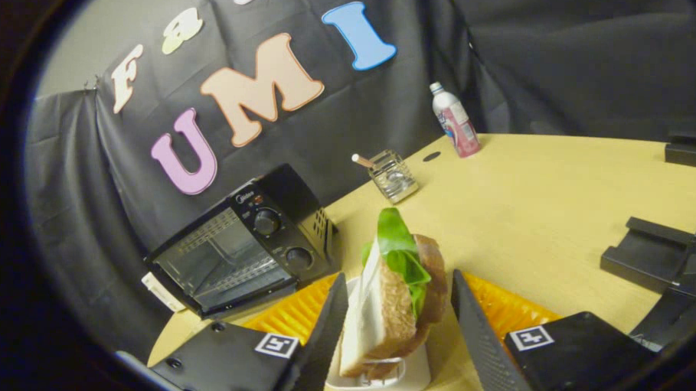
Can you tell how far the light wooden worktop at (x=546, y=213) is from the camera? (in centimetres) 22.5 cm
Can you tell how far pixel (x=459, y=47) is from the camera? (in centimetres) 70.6 cm
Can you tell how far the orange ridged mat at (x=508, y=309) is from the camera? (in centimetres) 8.6 cm
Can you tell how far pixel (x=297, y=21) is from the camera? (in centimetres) 64.9 cm
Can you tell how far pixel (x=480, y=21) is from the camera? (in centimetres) 59.1 cm
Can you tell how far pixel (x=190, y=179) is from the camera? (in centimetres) 80.7 cm
